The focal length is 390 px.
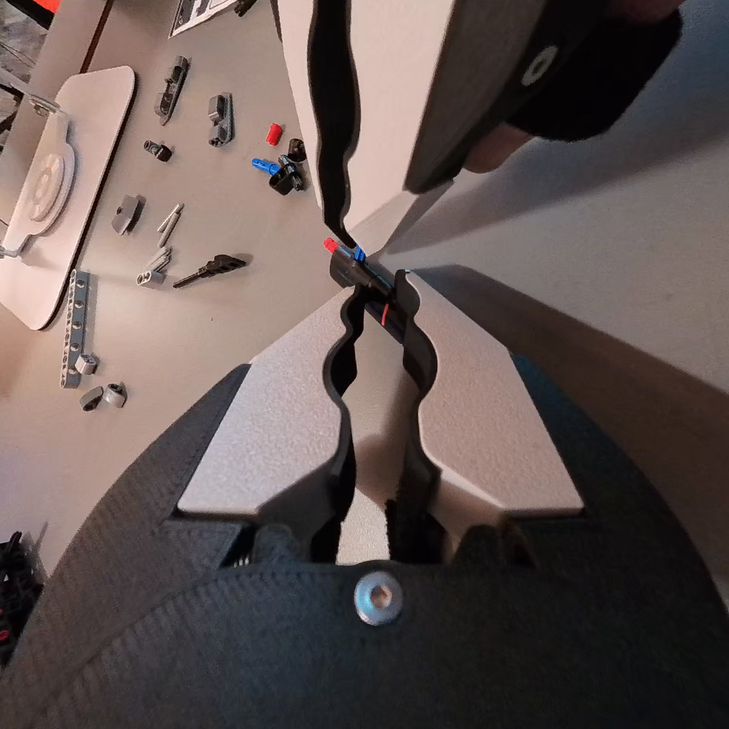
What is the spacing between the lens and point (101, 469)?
0.250 m

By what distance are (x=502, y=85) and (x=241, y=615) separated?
77 millimetres

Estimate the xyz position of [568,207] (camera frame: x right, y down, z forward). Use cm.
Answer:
(6.6, -5.1, 11.9)

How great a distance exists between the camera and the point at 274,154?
0.200 m

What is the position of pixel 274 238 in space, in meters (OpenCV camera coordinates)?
(-0.044, -0.064, 0.192)

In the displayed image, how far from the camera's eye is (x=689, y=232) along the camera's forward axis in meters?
0.101

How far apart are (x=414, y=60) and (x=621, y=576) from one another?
8.5cm

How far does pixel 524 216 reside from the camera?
0.126 m

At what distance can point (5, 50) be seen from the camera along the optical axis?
3238 mm

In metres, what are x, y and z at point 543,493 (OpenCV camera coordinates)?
(0.030, 0.021, 0.067)

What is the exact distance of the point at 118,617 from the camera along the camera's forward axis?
0.056 metres

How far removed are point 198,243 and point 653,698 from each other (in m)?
0.246

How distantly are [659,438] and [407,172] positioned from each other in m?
0.094

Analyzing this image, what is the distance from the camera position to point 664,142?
0.105m

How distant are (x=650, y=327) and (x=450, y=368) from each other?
62 mm

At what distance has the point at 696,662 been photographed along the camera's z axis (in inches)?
1.95

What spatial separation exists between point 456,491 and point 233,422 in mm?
44

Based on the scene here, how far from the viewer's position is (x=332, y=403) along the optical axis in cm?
8.4
